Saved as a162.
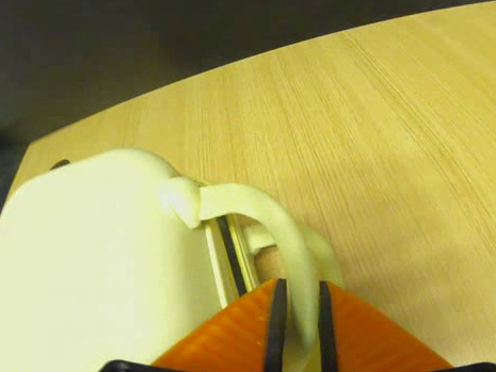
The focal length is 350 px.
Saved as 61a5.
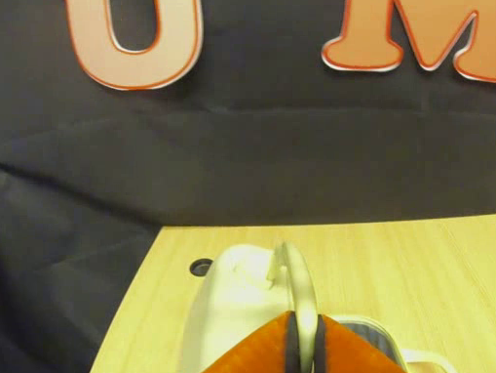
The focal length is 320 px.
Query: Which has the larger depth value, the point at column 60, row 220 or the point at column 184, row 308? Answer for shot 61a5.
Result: The point at column 60, row 220
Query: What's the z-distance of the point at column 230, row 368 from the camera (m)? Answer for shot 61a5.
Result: 0.095 m
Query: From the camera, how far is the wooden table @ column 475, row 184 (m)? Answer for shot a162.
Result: 0.270 m
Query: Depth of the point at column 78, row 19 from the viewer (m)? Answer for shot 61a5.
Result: 0.466 m
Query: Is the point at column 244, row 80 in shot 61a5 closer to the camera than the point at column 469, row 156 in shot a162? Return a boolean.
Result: False
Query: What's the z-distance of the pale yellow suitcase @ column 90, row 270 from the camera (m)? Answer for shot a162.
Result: 0.170 m
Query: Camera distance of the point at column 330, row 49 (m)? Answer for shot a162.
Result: 0.483 m
